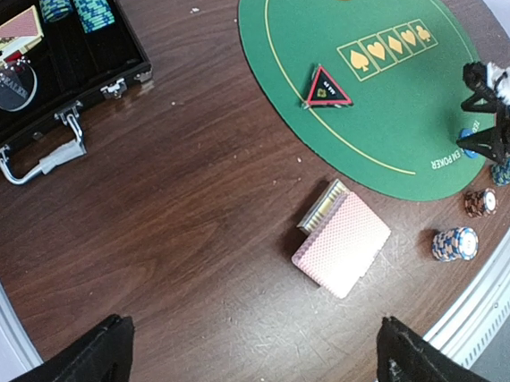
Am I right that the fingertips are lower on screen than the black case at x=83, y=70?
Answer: Yes.
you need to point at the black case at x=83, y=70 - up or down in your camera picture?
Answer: up
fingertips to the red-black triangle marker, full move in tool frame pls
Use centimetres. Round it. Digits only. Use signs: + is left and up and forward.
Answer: -9, 4, 29
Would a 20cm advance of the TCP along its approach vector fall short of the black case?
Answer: Yes.
